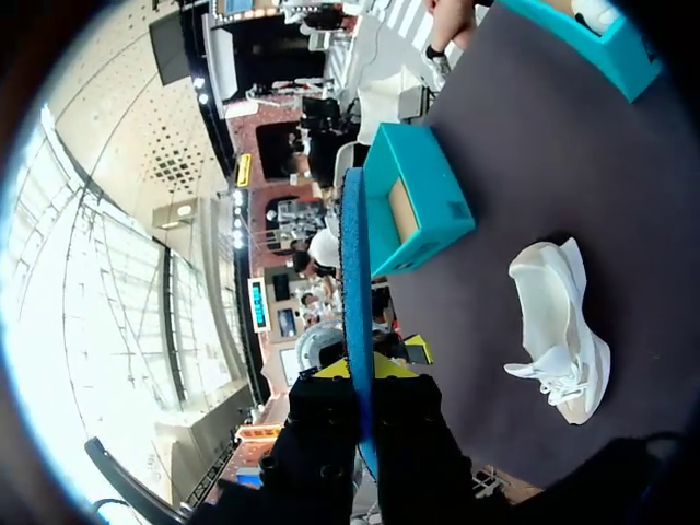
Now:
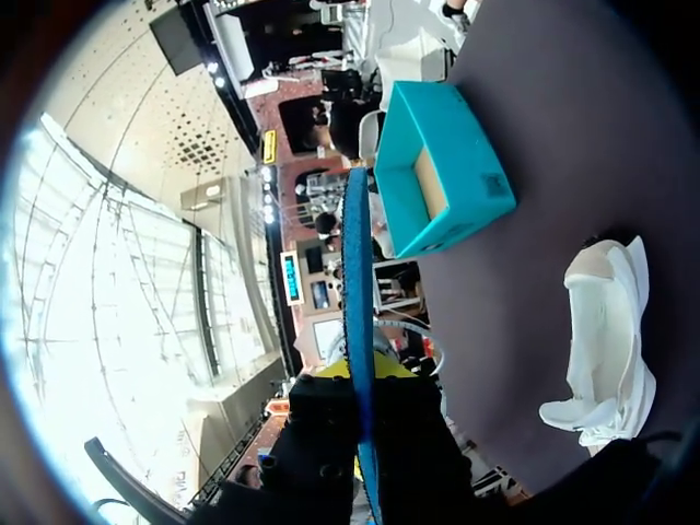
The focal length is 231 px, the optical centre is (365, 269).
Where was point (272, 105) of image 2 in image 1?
[250, 128]
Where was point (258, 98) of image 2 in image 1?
[237, 120]
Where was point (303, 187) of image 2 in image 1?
[274, 213]
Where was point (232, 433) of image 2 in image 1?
[203, 459]
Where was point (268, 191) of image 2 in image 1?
[238, 216]
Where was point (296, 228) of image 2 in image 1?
[265, 254]
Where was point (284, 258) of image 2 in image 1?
[252, 284]
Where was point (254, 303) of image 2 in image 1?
[220, 329]
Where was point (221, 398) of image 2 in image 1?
[190, 423]
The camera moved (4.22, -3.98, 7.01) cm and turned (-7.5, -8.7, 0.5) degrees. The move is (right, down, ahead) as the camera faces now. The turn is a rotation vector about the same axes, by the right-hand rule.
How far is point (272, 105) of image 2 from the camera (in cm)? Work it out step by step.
Match in image 1: (250, 128)
Lens distortion: too large to triangulate
Estimated depth ≈ 483.6 cm
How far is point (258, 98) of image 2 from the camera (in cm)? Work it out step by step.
Match in image 1: (237, 120)
Lens distortion: too large to triangulate
Estimated depth ≈ 458.6 cm
